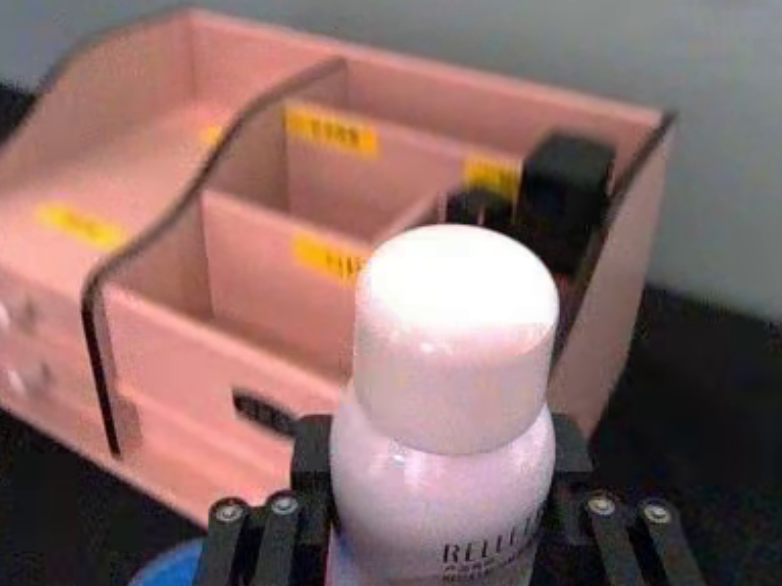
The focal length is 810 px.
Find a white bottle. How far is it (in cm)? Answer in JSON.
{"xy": [442, 431], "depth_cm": 12.3}
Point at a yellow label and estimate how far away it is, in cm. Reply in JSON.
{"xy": [311, 125], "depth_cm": 36.9}
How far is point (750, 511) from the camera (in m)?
0.326
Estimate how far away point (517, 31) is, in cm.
46.0
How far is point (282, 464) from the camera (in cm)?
28.3
